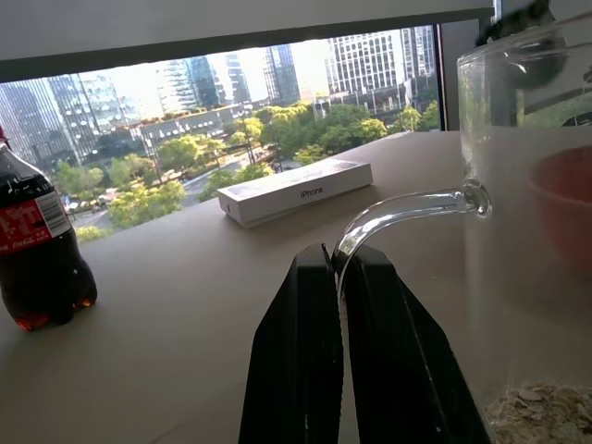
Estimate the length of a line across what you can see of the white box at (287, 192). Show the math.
Actual span ≈ 18.6 cm
Edge pixels: (225, 210), (370, 169)
Span in the image = sqrt((370 - 225)^2 + (210 - 169)^2) = 151 px
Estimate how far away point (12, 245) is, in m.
0.24
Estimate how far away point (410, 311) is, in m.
0.07
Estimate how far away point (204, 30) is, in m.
0.52
